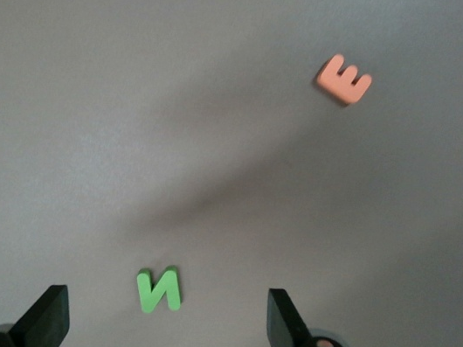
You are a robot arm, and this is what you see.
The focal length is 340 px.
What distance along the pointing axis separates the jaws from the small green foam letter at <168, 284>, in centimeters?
8.6
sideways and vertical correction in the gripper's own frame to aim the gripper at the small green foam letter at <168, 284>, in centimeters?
left: 0.6, down: 2.5
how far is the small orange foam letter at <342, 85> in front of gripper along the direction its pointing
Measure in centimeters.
7.4
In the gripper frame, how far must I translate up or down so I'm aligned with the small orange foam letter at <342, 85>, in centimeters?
up: 11.8
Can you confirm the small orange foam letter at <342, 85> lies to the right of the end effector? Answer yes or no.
yes
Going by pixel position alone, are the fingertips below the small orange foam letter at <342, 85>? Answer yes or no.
yes
